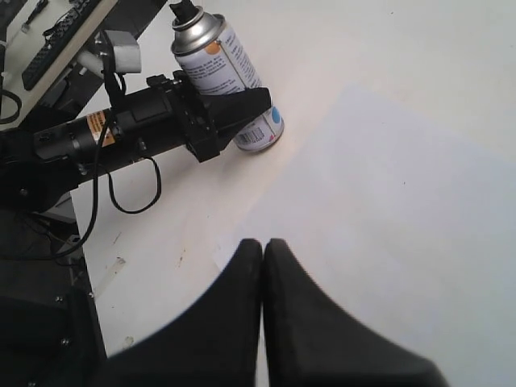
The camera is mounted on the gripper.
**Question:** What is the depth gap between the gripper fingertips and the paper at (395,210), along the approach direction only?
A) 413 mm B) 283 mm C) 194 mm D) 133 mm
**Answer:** C)

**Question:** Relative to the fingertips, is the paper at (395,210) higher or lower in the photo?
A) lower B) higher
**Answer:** B)

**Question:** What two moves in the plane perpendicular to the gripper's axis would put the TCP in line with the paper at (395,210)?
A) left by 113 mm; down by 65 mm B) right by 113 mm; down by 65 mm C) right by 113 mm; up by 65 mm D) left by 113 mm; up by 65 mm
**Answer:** B)

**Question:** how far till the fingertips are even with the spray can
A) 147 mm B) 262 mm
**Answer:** B)

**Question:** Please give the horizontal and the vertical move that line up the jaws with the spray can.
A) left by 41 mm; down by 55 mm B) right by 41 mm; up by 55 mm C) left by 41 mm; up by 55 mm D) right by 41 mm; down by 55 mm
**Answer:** C)

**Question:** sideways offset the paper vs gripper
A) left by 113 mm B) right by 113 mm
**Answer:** B)

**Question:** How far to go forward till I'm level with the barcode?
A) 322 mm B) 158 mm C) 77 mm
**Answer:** A)

